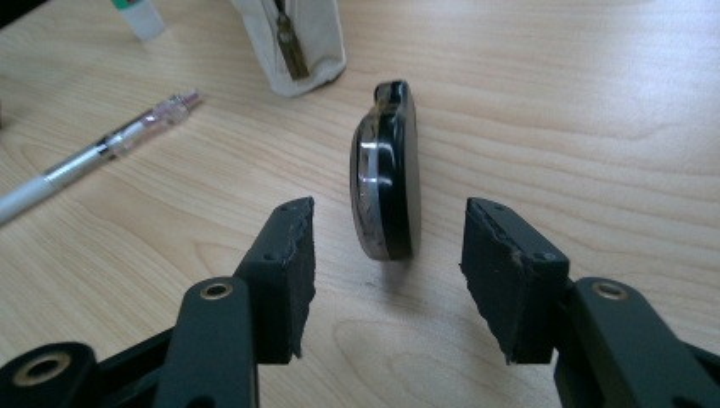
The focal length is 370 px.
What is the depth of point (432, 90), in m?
0.19
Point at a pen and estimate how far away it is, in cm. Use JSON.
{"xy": [165, 114], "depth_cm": 21.7}
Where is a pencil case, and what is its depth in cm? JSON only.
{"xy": [292, 29], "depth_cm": 17.8}
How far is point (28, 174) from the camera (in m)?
0.23
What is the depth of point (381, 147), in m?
0.09
